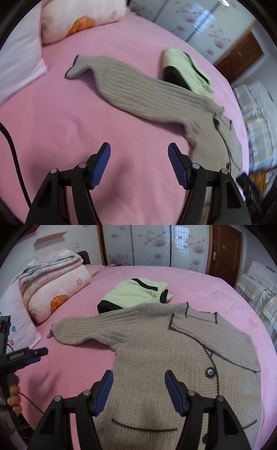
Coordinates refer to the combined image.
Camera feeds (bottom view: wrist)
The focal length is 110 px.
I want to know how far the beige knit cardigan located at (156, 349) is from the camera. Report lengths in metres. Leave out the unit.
0.278
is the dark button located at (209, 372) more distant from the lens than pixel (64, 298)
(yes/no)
no
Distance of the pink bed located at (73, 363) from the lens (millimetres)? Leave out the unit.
267
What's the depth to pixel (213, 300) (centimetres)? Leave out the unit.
48.4
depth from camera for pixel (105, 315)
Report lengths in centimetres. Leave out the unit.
36.9
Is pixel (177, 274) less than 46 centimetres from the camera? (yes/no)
no
